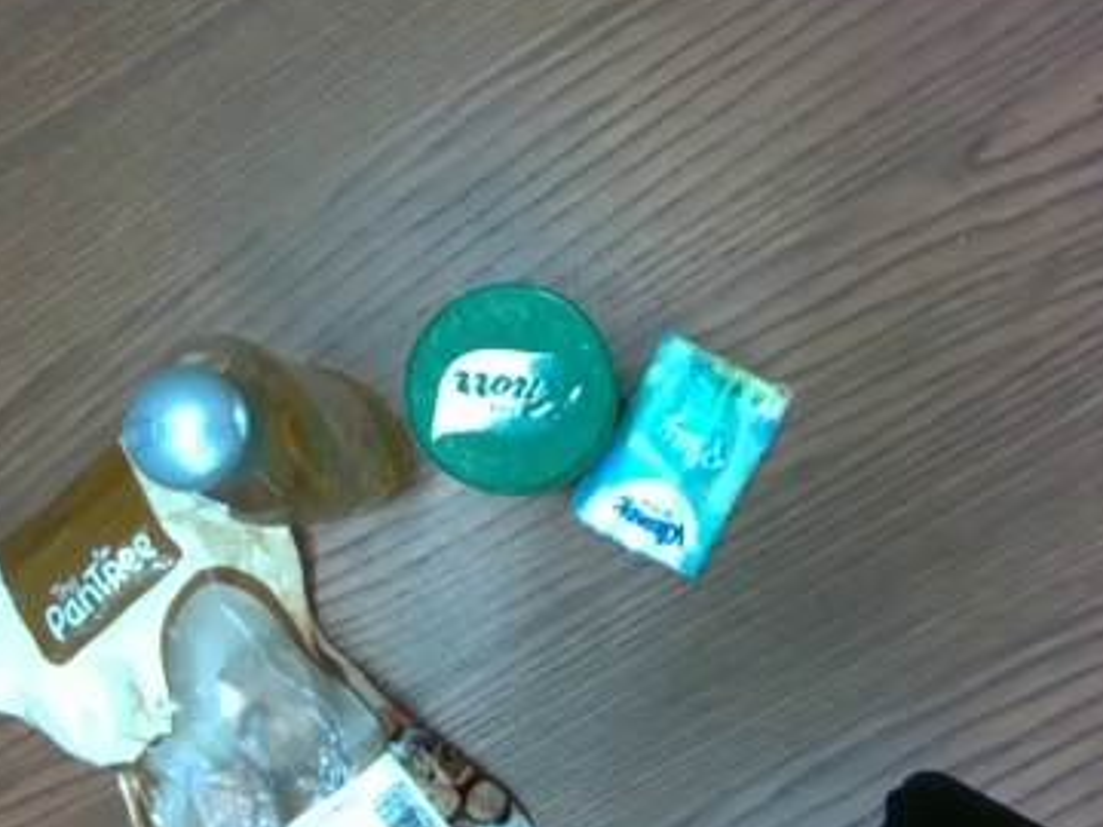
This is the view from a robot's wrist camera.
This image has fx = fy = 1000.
- Which side of the green-lidded jar, right or left from the camera's view, is nearer to the teal wipes packet seen at (x=693, y=439) for a hand to reach in?
- right
- Which has fewer pixel columns between it and the image's right edge: the teal wipes packet seen at (x=693, y=439) or the green-lidded jar?
- the teal wipes packet
